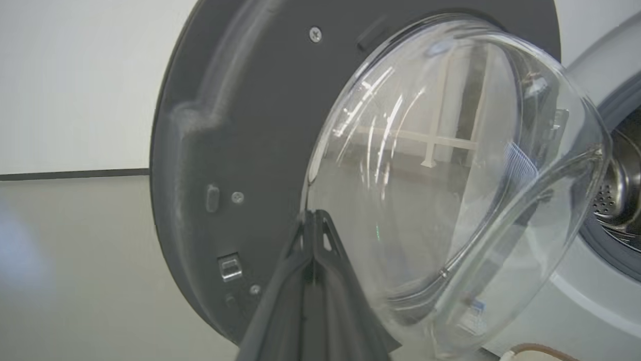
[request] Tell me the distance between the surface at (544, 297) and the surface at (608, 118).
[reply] 11.9 inches
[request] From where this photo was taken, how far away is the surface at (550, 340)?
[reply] 17.3 inches
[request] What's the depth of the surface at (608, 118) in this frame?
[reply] 12.2 inches
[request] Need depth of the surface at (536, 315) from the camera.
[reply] 17.5 inches
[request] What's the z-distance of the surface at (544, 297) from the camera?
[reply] 16.8 inches
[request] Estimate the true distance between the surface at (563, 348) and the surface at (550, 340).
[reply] 0.8 inches
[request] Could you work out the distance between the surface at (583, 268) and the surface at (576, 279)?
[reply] 0.8 inches
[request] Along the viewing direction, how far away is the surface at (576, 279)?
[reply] 15.3 inches
